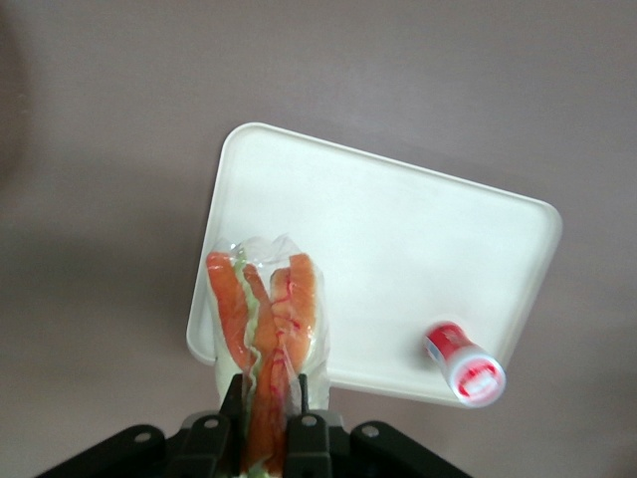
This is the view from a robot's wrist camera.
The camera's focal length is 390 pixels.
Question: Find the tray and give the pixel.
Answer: (398, 259)

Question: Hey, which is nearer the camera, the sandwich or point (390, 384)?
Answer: sandwich

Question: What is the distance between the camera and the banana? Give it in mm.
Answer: not found

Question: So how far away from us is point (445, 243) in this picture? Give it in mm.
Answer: 430

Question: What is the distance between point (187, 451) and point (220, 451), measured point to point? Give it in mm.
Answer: 8

